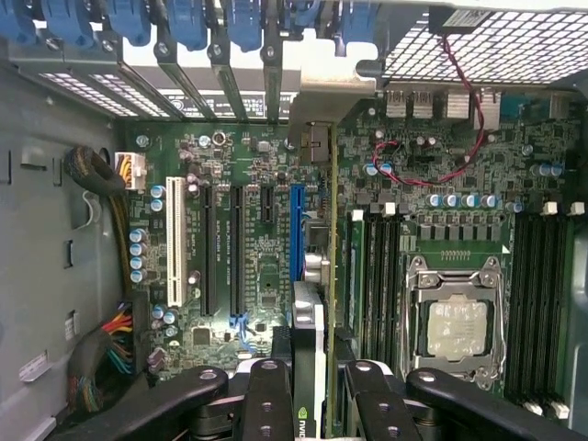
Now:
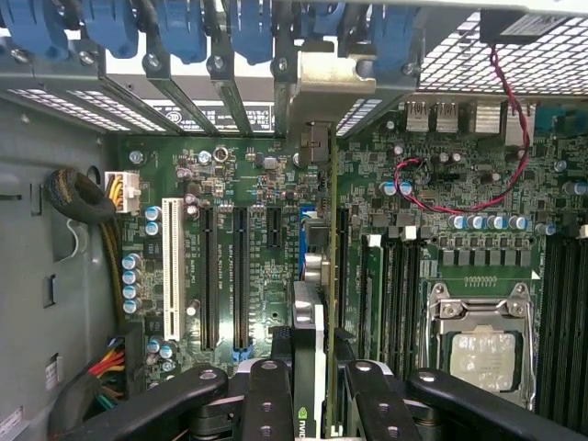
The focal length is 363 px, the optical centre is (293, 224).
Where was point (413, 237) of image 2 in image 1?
[393, 212]
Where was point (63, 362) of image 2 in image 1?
[79, 318]
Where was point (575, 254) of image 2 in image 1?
[541, 229]
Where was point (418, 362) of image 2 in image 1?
[399, 329]
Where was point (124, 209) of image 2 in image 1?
[132, 186]
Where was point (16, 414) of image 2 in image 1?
[41, 357]
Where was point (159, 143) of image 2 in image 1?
[163, 129]
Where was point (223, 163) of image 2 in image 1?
[221, 146]
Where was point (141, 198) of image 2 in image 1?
[146, 178]
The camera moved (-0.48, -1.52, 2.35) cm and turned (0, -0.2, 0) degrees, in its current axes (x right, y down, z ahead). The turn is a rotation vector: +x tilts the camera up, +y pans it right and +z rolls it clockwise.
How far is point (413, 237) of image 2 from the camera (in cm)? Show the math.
In image 1: (393, 212)
Lens distortion: small
With the camera's turn undone = (393, 212) rotated by (0, 0.2, 0) degrees = (394, 212)
Shift in y = 212 − 237 = -25 px
Pixels from centre = 212 − 224 = -12 px
Depth = (focal length × move down − pixels from centre × move ahead) ÷ shift = (363 × (-1.52) − (-12) × 2.35) ÷ (-25) = (-551.76 − (-28.2)) ÷ (-25) = -523.56 ÷ (-25) = 20.9 cm
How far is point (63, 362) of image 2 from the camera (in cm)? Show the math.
In image 1: (79, 318)
Lens distortion: small
With the camera's turn undone = (79, 318) rotated by (0, 0.2, 0) degrees = (81, 318)
Shift in y = 318 − 362 = -44 px
Pixels from centre = 318 − 224 = 94 px
Depth = (focal length × move down − pixels from centre × move ahead) ÷ shift = (363 × (-1.52) − 94 × 2.35) ÷ (-44) = (-551.76 − 220.9) ÷ (-44) = -772.66 ÷ (-44) = 17.6 cm
